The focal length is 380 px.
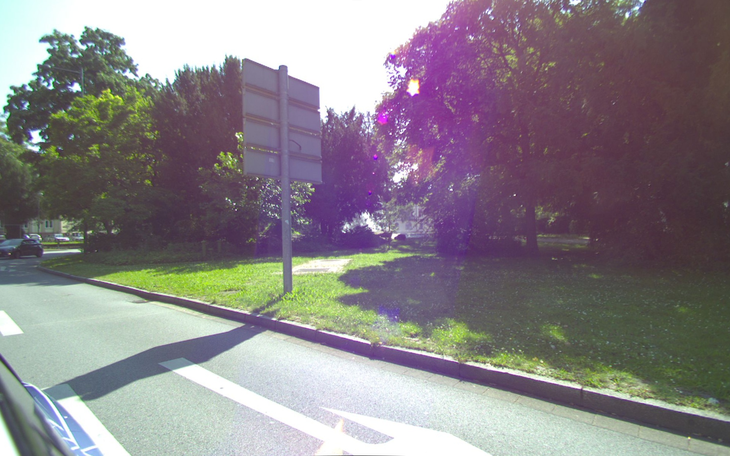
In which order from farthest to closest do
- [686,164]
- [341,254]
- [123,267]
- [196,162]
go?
[196,162] → [341,254] → [123,267] → [686,164]

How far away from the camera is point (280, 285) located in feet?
31.2

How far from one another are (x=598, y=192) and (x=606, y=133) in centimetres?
174

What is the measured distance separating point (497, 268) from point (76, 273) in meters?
16.2

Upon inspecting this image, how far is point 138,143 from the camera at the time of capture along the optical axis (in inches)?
843

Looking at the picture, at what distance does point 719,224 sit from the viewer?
9.98 m

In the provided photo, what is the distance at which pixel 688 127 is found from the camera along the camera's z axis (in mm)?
9230

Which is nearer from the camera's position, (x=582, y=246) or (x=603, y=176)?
(x=603, y=176)

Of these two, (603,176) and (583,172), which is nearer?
(583,172)

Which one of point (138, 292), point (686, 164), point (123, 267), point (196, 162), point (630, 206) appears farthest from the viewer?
point (196, 162)

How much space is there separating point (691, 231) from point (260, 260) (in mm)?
15038

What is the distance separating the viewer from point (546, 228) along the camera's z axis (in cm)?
4093

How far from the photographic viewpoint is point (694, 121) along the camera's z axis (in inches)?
346

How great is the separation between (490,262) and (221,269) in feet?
31.0

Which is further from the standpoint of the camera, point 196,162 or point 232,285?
point 196,162

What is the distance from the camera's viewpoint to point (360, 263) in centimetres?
1399

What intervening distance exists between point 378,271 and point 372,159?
56.8 feet

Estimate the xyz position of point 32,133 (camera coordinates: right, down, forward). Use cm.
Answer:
(-2536, -702, 2940)

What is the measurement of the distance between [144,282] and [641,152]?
44.9 ft

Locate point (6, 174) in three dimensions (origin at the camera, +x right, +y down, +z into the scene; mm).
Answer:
(-51084, -7330, 54970)

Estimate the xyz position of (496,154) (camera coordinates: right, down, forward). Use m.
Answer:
(4.39, -2.22, 12.10)

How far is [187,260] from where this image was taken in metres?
17.0

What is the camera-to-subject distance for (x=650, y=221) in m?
10.4
